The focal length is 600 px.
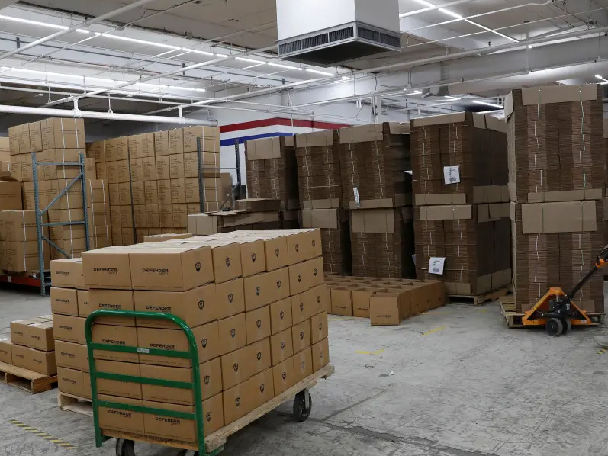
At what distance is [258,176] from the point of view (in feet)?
33.5

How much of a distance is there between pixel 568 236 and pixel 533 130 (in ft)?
4.01

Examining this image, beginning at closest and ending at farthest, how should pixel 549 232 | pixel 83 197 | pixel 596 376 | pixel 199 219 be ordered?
pixel 596 376, pixel 549 232, pixel 199 219, pixel 83 197

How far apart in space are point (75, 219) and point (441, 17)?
799 centimetres

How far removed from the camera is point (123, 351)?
352 centimetres

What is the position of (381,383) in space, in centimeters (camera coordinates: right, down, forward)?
(67, 134, 509)

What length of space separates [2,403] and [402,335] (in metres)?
3.96

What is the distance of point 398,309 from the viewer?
7.35 m

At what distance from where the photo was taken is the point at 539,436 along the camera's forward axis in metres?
3.76

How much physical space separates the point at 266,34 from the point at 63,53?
14.0 ft

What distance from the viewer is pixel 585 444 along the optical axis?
3.58m

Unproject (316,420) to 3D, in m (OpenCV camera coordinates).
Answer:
(0.10, 1.40, 4.33)

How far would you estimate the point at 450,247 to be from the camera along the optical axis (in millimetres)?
8191

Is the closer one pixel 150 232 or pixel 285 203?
pixel 285 203

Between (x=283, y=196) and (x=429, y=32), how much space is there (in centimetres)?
483

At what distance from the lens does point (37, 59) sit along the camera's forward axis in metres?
12.4

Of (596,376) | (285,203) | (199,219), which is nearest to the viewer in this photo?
(596,376)

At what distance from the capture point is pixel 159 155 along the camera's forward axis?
1338cm

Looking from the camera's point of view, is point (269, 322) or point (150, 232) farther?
point (150, 232)

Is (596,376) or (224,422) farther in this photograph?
(596,376)

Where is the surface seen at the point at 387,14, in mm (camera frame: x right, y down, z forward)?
(1030, -2594, 7321)

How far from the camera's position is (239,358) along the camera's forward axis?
3.63m

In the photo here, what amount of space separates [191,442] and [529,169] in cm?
475
